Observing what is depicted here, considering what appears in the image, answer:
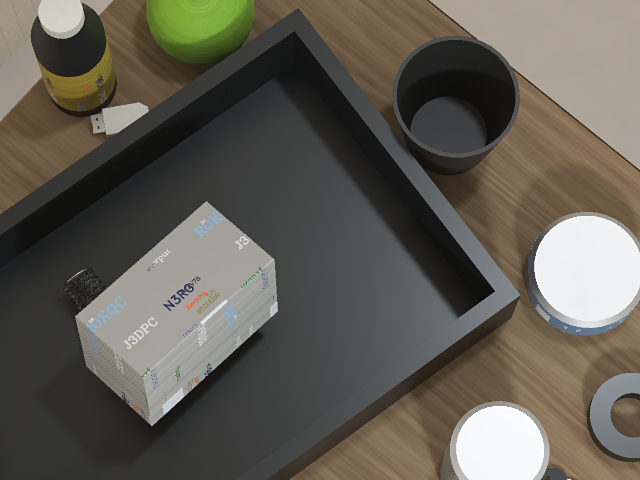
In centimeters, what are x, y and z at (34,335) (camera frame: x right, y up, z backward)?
(-20.5, -6.9, -168.6)

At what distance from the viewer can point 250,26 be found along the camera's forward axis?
1.70 m

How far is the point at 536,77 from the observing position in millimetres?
2721

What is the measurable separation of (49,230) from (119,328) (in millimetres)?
166

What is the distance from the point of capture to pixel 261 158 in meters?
1.72

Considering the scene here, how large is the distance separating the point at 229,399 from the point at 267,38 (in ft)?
0.85

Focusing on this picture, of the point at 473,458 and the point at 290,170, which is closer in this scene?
the point at 473,458

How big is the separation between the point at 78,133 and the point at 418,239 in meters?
0.26

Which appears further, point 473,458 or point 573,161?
point 573,161

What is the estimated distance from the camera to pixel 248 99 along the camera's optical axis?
1730 millimetres

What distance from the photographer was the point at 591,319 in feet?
5.44

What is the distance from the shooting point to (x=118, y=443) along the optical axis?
5.470ft

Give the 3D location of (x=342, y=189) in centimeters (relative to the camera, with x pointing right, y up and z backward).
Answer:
(1.6, 3.7, -171.4)

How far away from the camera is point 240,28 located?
5.548ft

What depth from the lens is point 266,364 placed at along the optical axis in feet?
5.52

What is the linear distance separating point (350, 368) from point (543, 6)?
3.764 ft
